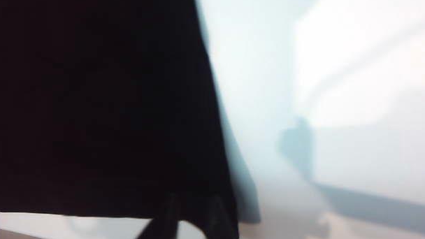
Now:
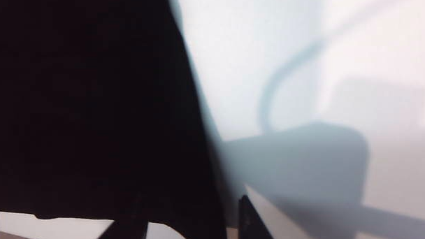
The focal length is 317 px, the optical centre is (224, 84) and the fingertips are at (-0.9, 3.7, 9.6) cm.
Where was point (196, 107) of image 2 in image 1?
[216, 114]
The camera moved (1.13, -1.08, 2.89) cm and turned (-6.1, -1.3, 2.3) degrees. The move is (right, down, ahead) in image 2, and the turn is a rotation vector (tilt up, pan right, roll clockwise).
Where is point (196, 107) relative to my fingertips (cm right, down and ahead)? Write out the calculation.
In image 1: (216, 114)
Lens distortion: small
Without the rotation = (216, 114) rotated by (6.1, 1.3, -2.3) degrees = (224, 80)
Disparity in x = 224 - 196 = 28 px
Pixels from centre = 224 - 224 = 0 px
Depth = (focal length * move right - pixels from centre * move ahead) / disparity = (317 * 1.13 - 0 * 2.89) / 28 = (358.21 - 0) / 28 = 358.21 / 28 = 12.8 cm
Right of the camera = (x - centre x) * depth / focal length = (196 - 224) * 12.8 / 317 = -1.1 cm
Down from the camera = (y - centre y) * depth / focal length = (107 - 84) * 12.8 / 317 = 0.9 cm
Offset = (right, down, depth) - fingertips = (-1.1, 0.9, 12.8) - (-0.9, 3.7, 9.6) = (-0.2, -2.8, 3.2) cm
Between the fingers? no
